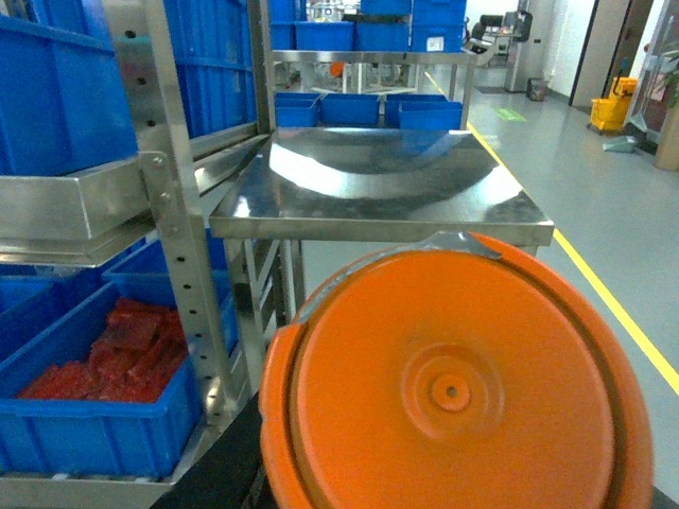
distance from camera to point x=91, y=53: 58.2 cm
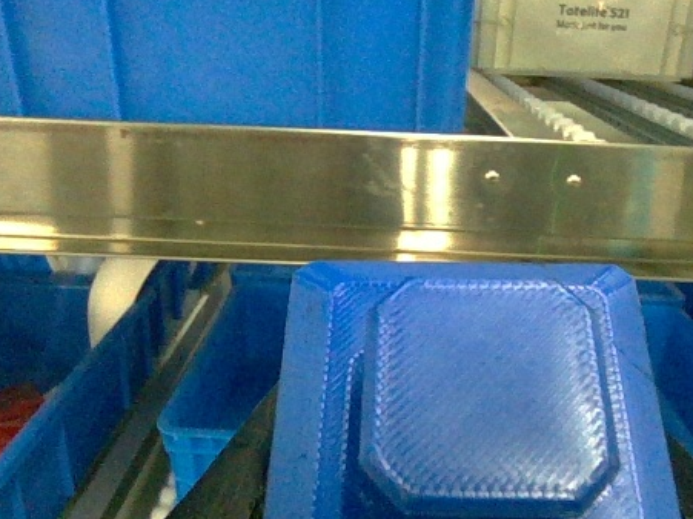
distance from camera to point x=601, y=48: 101.4 cm
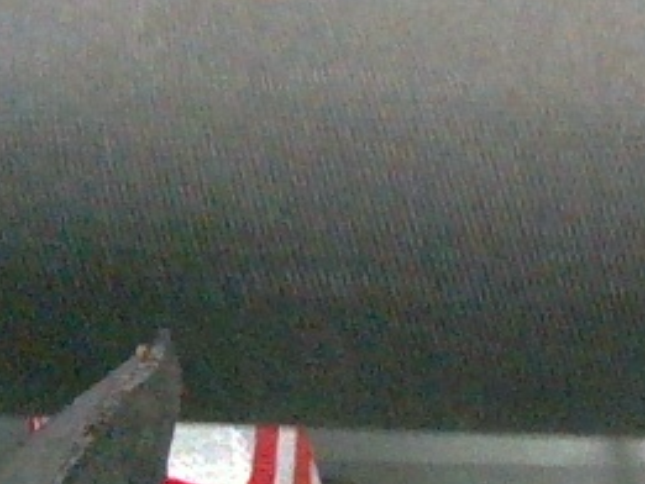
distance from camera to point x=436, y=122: 20.7 cm
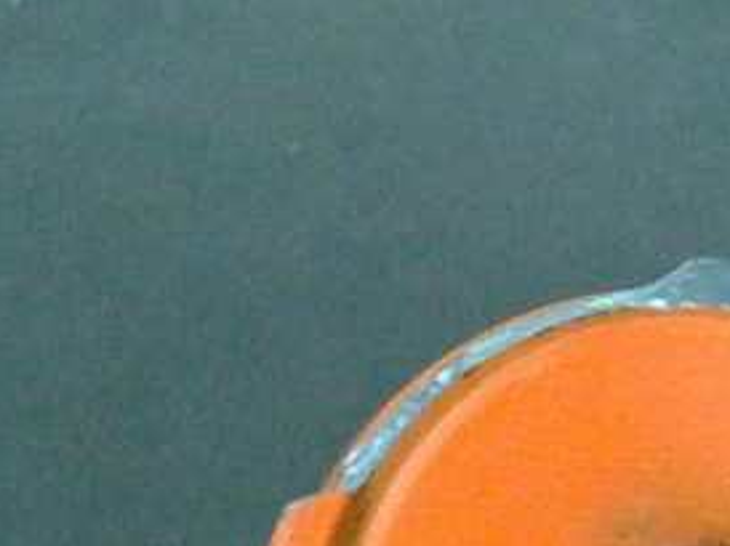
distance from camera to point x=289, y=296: 35.1 cm
